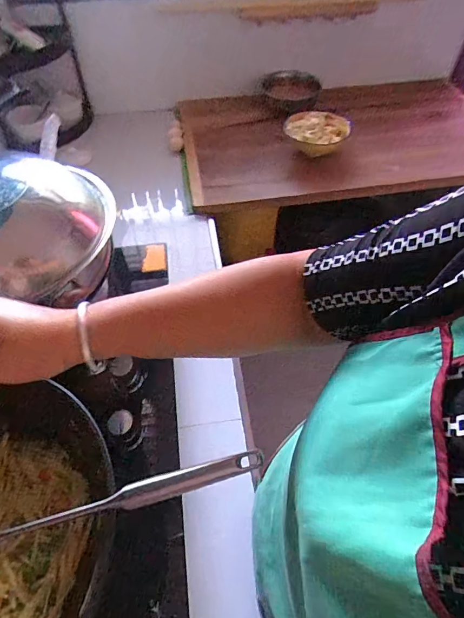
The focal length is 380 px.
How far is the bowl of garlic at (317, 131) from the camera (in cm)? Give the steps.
Endpoints: (282, 131), (350, 131)
Actual size ≈ 20.5 cm
Apparent size = 350 − 282 = 68 px
Distance from the camera = focal length × actual size ÷ apparent size = 380 × 20.5 ÷ 68 = 114.6 cm
